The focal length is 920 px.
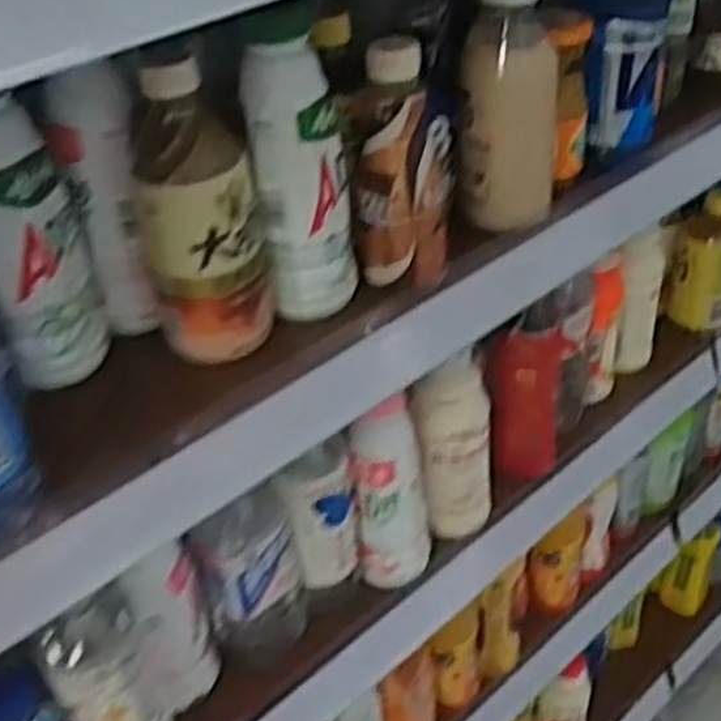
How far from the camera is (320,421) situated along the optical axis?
58.6 cm

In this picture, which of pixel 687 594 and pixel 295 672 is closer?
pixel 295 672

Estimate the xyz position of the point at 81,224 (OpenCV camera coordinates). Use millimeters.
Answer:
(-167, -82, 554)

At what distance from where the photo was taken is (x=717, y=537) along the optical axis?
56.62 inches

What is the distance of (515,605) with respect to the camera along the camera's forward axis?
1099 millimetres

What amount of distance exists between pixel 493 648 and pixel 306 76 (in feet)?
2.425

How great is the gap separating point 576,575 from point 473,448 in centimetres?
43.0

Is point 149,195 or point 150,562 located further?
point 150,562

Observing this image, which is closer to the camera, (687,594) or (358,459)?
(358,459)

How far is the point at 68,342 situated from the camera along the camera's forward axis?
0.565m

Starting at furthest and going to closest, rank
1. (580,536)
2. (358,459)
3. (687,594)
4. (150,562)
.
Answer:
1. (687,594)
2. (580,536)
3. (358,459)
4. (150,562)

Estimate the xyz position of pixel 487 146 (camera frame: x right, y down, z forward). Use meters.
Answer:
(0.088, -0.148, 0.635)

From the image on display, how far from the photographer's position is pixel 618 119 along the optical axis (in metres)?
0.711

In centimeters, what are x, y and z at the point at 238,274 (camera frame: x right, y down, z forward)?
(-7.3, -5.1, 55.3)

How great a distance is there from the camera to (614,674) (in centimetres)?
145.2

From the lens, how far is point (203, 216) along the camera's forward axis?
1.702 ft

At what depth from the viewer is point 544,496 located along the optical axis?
90.0cm

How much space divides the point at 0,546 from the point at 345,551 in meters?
0.333

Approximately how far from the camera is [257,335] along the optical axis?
0.590 meters

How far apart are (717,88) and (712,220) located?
6.98 inches

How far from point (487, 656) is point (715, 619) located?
66.2 cm

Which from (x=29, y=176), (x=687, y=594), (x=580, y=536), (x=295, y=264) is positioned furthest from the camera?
(x=687, y=594)

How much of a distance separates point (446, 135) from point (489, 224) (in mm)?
72
